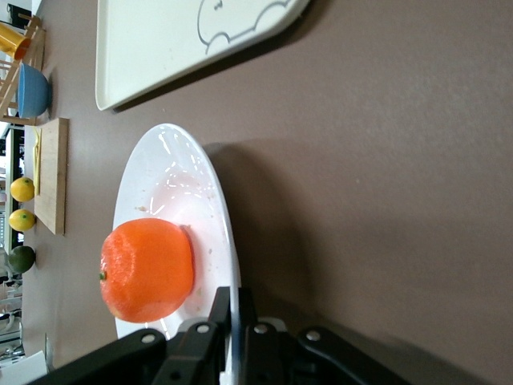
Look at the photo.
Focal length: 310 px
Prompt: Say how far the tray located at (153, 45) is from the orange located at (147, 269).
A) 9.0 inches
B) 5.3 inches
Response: A)

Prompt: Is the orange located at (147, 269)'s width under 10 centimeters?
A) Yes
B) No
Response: A)

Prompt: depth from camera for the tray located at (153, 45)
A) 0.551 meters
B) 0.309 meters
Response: B)

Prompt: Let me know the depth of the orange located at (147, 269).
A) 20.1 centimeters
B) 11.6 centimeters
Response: A)

